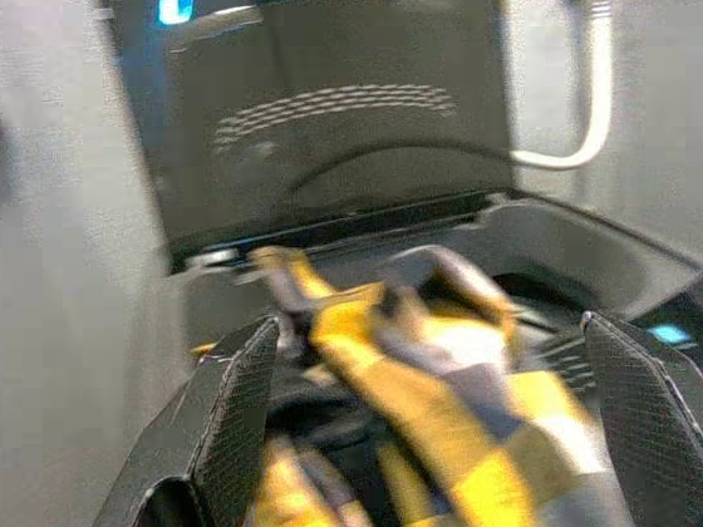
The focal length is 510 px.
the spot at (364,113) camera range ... 0.581 metres
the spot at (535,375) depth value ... 0.294 metres
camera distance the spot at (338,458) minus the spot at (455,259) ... -0.090 metres
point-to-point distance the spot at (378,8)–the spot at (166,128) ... 0.262 metres
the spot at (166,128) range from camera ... 0.518 metres
